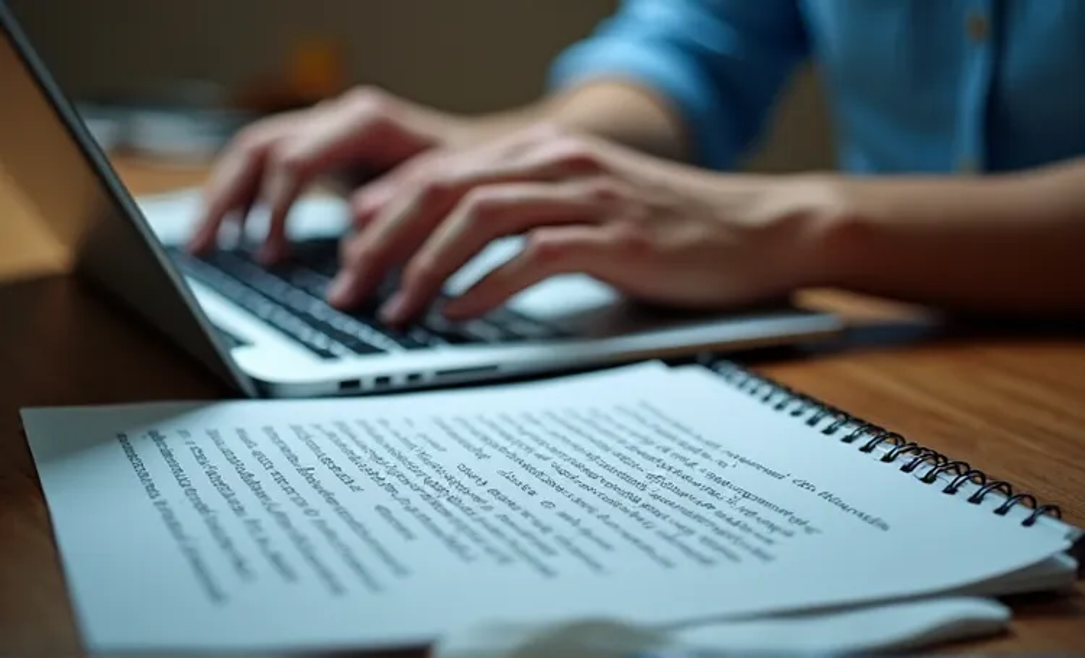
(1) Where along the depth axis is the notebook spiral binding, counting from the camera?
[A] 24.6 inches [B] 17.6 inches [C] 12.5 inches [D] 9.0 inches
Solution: A
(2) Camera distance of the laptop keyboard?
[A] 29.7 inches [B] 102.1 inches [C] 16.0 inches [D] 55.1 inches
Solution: A
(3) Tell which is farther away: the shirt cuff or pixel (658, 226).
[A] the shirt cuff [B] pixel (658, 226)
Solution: A
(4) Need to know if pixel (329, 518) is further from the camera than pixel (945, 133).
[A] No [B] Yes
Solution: A
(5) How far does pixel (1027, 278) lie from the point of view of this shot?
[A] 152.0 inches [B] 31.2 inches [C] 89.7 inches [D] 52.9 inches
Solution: B
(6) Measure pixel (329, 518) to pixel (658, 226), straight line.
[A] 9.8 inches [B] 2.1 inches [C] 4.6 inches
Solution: A
